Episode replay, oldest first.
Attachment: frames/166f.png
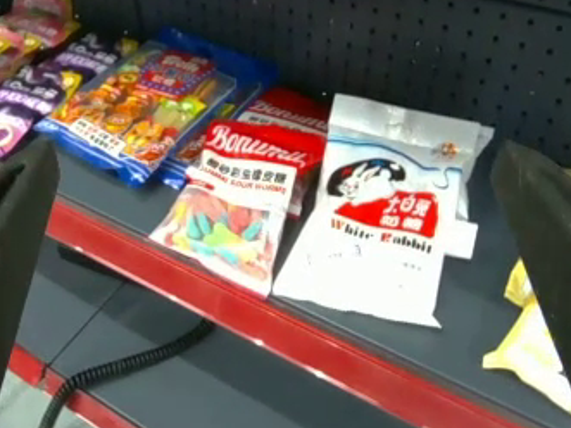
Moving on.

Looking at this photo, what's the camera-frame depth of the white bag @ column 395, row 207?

about 0.496 m

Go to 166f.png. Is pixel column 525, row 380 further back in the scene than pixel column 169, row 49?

no

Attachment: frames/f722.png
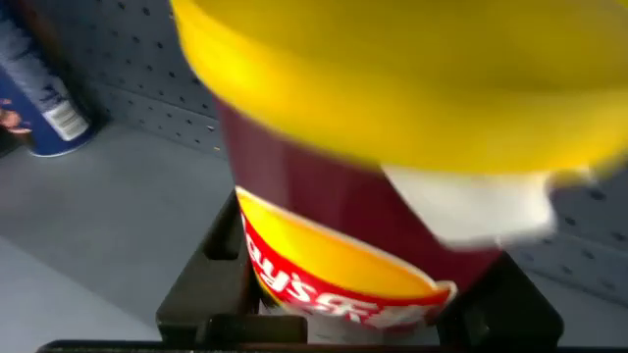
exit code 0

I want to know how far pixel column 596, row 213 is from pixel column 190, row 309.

about 0.211 m

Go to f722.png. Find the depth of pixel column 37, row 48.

about 0.275 m

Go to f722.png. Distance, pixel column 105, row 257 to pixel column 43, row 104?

about 0.156 m

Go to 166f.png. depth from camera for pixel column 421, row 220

about 0.488 m

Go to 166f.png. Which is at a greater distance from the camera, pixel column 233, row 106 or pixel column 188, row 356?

pixel column 188, row 356

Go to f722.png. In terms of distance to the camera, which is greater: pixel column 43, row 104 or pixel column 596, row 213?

pixel column 43, row 104

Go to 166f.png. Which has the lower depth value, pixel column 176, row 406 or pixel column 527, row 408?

pixel column 527, row 408

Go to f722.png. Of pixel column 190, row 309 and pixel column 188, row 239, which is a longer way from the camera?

pixel column 188, row 239

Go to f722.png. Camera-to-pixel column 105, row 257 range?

about 0.240 m

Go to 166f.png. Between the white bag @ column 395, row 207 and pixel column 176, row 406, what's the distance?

about 0.504 m

